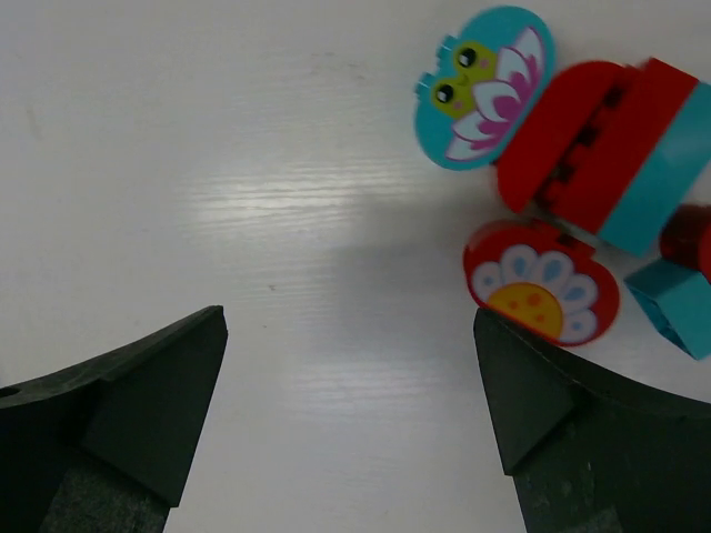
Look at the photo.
Q1. What's the difference between how far the spot at (446, 388) is and how far the spot at (122, 456) is from the camera?
A1. 13.7 centimeters.

Q2. Estimate the distance between the camera and the spot at (387, 334).
A2. 22.5 centimeters.

Q3. I want to know how far the spot at (509, 315) is from the camera.
A3. 18.1 centimeters.

Q4. Verify: the spot at (19, 190) has smaller depth from the camera than the spot at (423, 64). Return a boolean.
A4. False

Q5. how far the spot at (122, 456) from the spot at (568, 229)
A5. 18.9 centimeters.

Q6. what is distance of the spot at (568, 229) to the camera
A6. 19.9 centimeters.

Q7. need distance the spot at (509, 315) to the spot at (19, 190)
A7. 27.4 centimeters.

